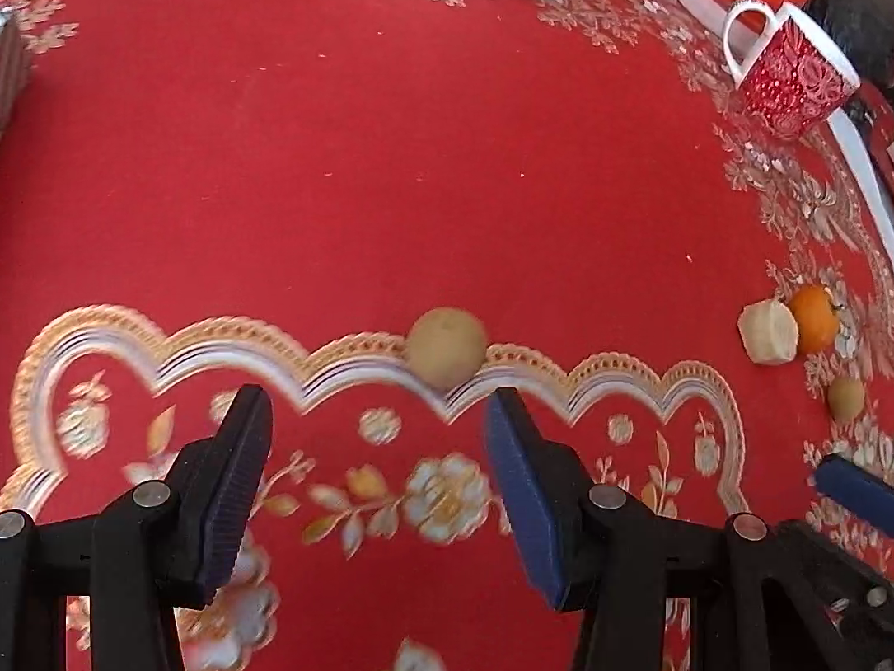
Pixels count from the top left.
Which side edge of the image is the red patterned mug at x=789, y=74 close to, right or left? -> right
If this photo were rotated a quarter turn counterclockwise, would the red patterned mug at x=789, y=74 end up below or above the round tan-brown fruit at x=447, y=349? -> above
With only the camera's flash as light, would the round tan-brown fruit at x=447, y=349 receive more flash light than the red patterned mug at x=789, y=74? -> yes
